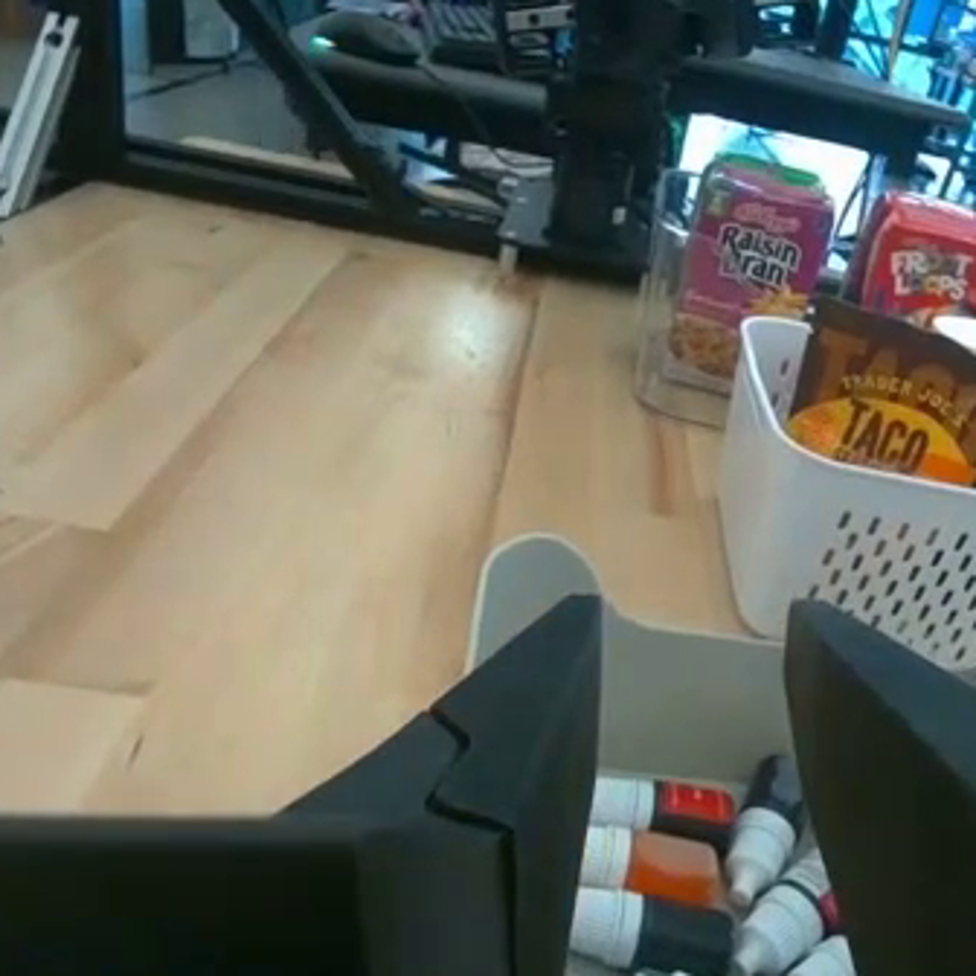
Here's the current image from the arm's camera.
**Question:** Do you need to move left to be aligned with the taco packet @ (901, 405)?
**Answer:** no

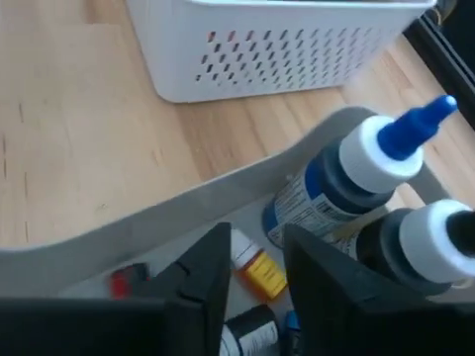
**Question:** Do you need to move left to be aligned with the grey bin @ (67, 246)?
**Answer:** yes

